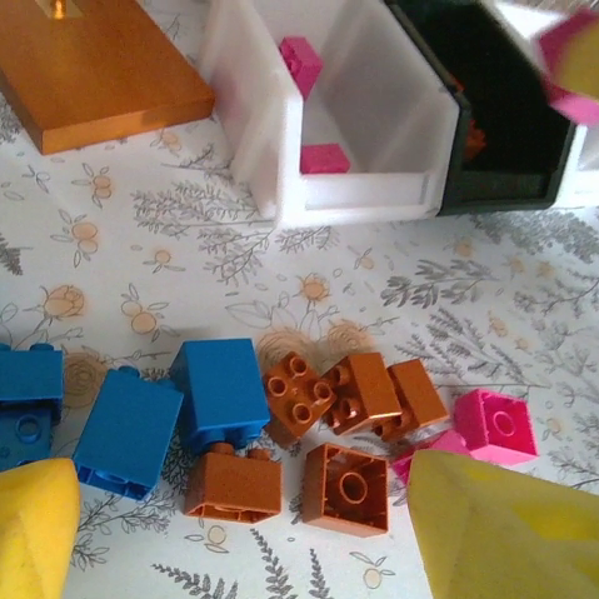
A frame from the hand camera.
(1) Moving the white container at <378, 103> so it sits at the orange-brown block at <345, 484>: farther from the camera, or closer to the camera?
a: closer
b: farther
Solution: a
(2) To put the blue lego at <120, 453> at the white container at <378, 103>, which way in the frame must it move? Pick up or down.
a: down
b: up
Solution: b
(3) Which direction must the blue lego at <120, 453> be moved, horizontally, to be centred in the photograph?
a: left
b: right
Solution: b
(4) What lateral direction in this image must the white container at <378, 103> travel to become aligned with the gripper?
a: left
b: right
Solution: a
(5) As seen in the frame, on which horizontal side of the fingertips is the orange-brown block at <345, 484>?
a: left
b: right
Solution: b
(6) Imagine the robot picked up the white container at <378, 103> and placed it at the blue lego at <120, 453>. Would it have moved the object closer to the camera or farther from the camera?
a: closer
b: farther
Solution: a
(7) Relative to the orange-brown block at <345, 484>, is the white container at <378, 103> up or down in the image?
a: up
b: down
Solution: a
